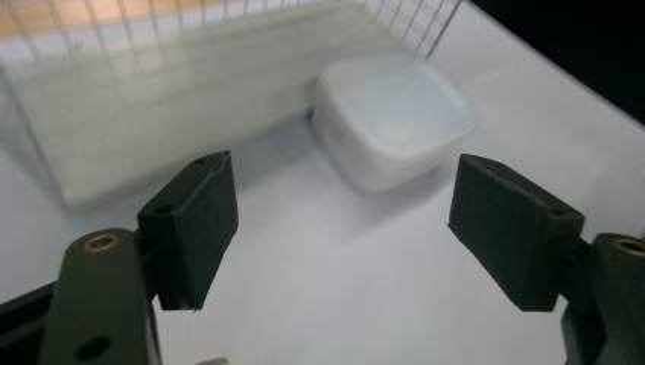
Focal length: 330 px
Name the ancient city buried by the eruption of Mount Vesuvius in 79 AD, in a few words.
Pompeii
how far past the surface at (216, 253) is the container located at (396, 120), depth-wise
(Unit: centimeters) Round it. Don't use digits.
Seventeen centimetres
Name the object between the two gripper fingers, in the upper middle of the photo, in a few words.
White plastic container
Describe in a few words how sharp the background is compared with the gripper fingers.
Background blurrier than the fingers
What's the depth to the surface at (81, 178) (centimeters)? Round it. Don't use digits.
Twenty-three centimetres
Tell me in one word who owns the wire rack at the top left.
Unknown
Is the surface at (495, 312) further away from the camera than the surface at (323, 342)? Write 1 for yes and 0 for no.
1
